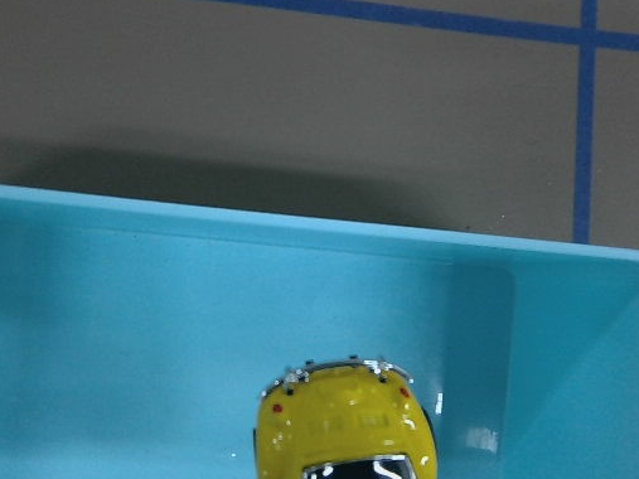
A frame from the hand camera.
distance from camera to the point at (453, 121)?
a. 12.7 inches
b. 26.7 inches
a. 12.7 inches
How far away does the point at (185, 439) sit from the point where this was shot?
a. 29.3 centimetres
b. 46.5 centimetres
a. 29.3 centimetres
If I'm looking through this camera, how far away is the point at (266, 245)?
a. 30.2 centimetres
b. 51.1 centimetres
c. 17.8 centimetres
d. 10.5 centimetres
a. 30.2 centimetres
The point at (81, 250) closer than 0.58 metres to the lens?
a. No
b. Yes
b. Yes
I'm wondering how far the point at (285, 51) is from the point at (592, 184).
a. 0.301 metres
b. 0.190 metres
b. 0.190 metres
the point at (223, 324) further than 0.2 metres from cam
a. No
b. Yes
b. Yes
